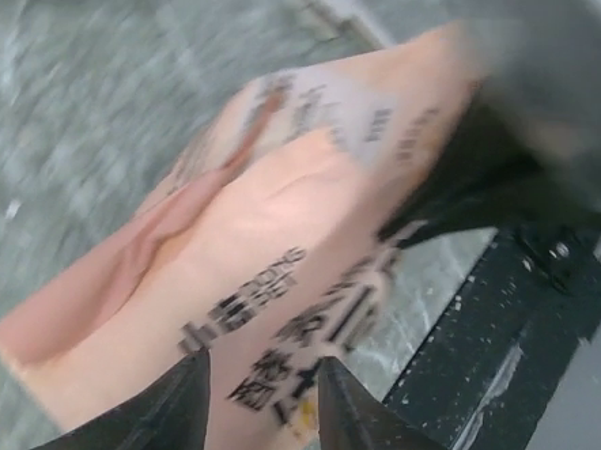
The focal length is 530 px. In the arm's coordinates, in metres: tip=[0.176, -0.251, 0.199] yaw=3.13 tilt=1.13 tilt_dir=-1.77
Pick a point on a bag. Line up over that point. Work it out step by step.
Bag: pixel (252, 258)
Spot straight below the gripper: (223, 376)
Error right in the image ≈ 0.012 m
Error up in the image ≈ 0.048 m
Image right, in the arm's axes = (cos(yaw), sin(yaw)) = (cos(3.13), sin(3.13)) = (-1.000, 0.012)
Image up, in the arm's axes = (-sin(yaw), cos(yaw)) = (-0.012, -1.000)
Move = error right × image right + error up × image up = 0.012 × (-1.000, 0.012) + 0.048 × (-0.012, -1.000) = (-0.013, -0.048) m
Goal = tip + move = (0.176, -0.251) + (-0.013, -0.048) = (0.163, -0.299) m
Distance to move = √((-0.013)² + (-0.048)²) = 0.050 m
Lined up already (within 0.02 m)? 0.050 ≥ 0.02, so no
